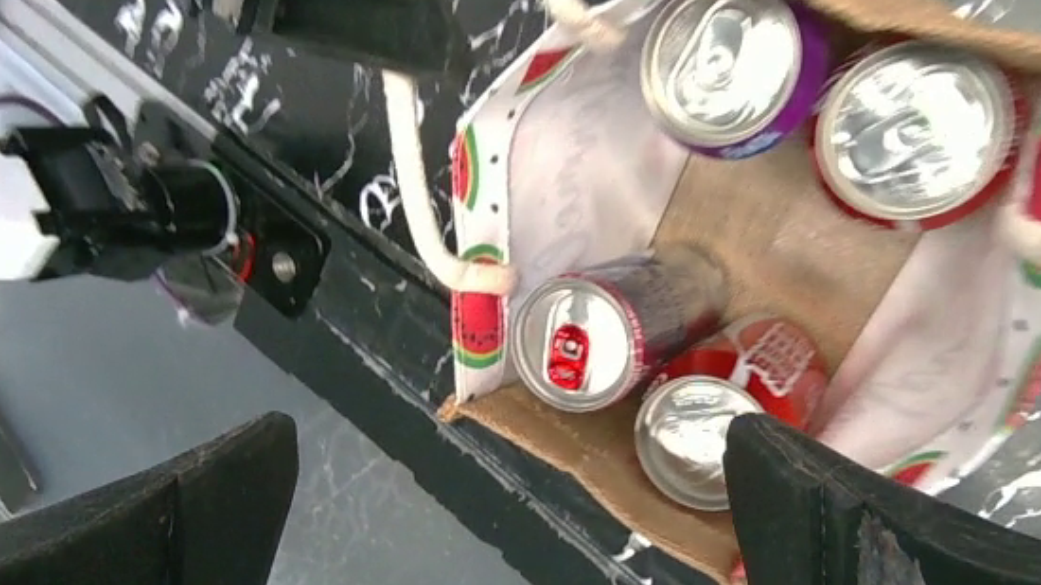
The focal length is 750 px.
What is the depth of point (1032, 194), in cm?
20.7
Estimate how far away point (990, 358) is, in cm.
23.9
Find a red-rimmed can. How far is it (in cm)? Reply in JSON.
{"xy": [580, 341], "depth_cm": 27.7}
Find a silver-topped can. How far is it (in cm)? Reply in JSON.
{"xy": [699, 436], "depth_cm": 28.2}
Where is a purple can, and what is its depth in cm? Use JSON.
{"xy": [731, 61], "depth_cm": 24.8}
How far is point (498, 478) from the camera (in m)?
0.48
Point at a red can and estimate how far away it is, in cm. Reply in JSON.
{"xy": [915, 127], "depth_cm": 22.7}
